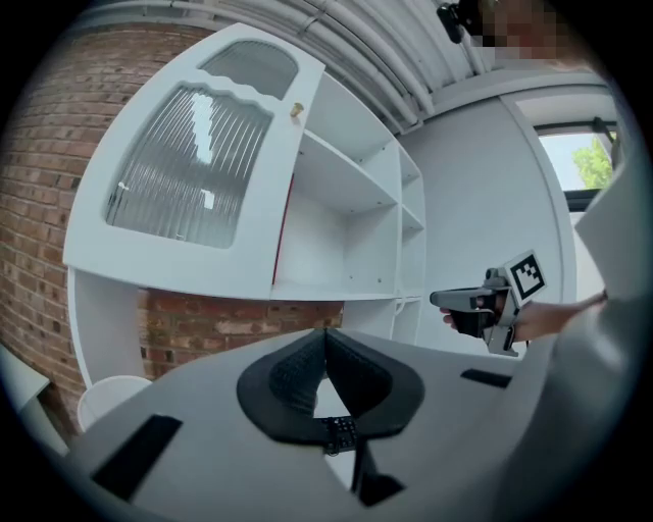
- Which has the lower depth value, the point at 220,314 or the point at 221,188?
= point at 221,188
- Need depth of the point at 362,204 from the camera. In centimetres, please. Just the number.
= 55
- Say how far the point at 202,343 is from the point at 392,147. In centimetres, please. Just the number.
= 101
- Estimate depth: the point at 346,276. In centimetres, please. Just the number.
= 62
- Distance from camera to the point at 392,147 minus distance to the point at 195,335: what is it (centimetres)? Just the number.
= 17
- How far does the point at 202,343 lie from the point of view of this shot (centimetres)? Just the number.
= 37
